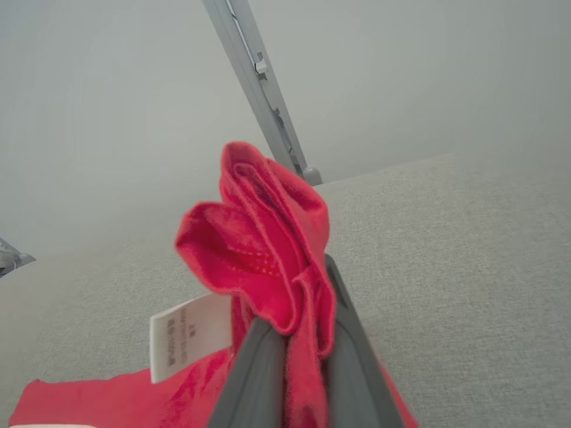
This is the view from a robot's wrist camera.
Question: Which one is closer up, the surface at (556,293) or the surface at (85,379)?
Answer: The surface at (556,293).

Question: Which one is closer up, the surface at (118,192) or the surface at (446,38)?
Answer: The surface at (446,38).

Question: Which one is closer up, the surface at (335,32) or the surface at (206,153)?
Answer: The surface at (335,32).

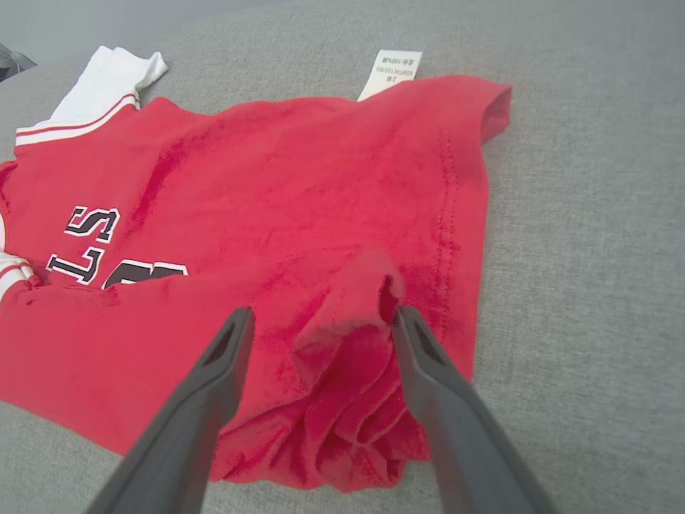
Question: Which one is closer up, the surface at (129,91) or the bunched hem at (354,407)?
Answer: The bunched hem at (354,407).

Question: Which one is closer up, the surface at (333,24) or the surface at (397,193)?
Answer: The surface at (397,193).

Question: Which one is closer up, the surface at (82,128) or the surface at (190,120)?
Answer: The surface at (190,120).

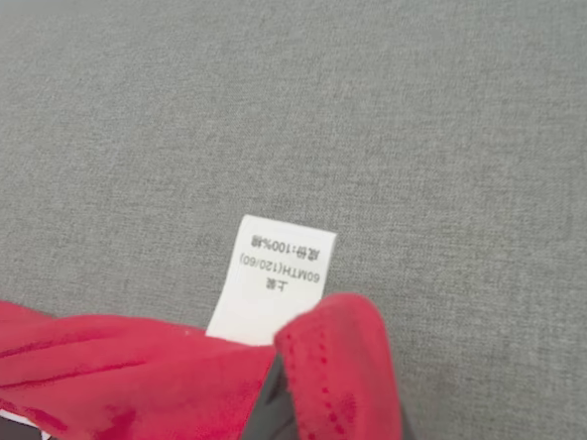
Question: Which one is closer up, the surface at (437,61) or the surface at (484,384)?
Answer: The surface at (484,384).

Question: Which one is closer up, the surface at (19,403) or the surface at (475,360)?
Answer: The surface at (475,360).

Question: Which one is closer up, the surface at (159,189) or the surface at (43,433)?
Answer: The surface at (43,433).

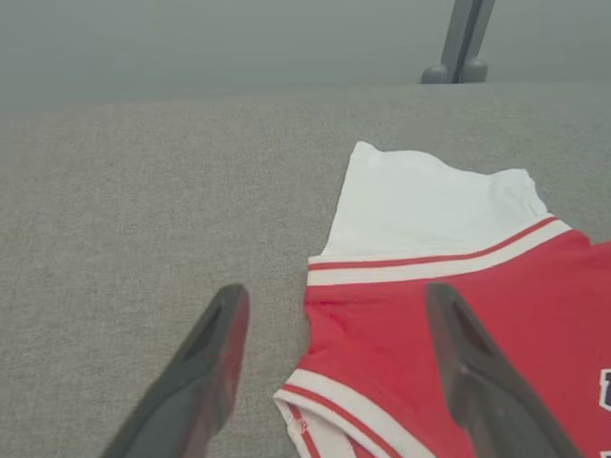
Question: Which one is closer up, the jersey at (585,318) or the surface at (586,430)?
Answer: The surface at (586,430).

Question: Which one is closer up, the surface at (349,149) or the surface at (114,257)?
Answer: The surface at (114,257).

